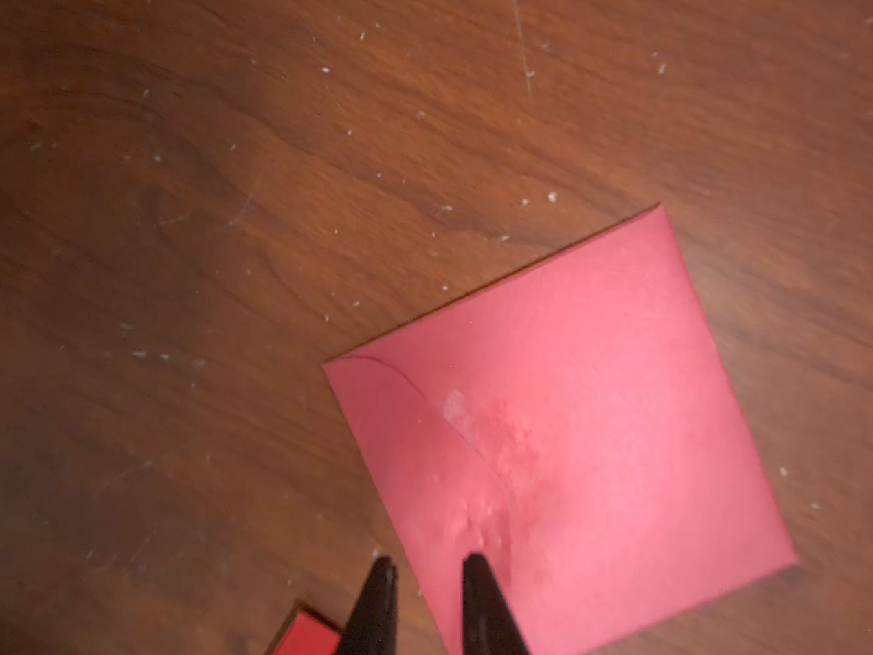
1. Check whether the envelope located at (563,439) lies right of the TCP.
yes
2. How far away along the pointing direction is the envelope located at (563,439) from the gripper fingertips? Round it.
5 cm
